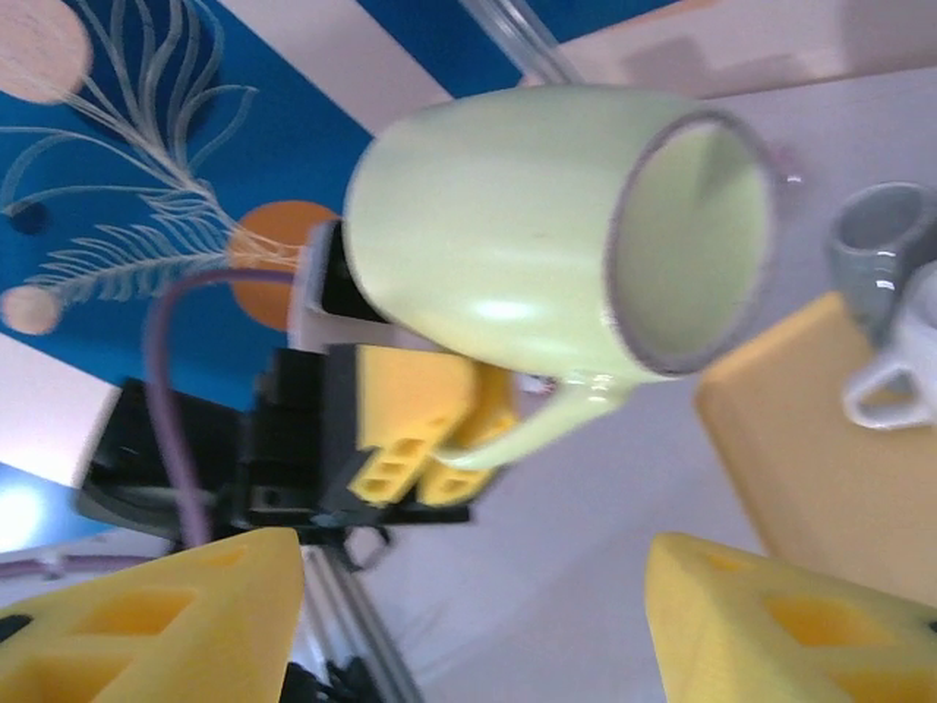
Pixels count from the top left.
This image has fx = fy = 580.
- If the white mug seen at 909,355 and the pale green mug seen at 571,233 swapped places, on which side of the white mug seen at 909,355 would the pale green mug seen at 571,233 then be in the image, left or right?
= right
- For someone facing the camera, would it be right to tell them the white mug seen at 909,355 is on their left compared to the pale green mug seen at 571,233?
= yes
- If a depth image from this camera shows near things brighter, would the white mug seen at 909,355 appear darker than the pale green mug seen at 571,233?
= yes
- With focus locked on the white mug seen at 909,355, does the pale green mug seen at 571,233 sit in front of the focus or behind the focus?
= in front of the focus
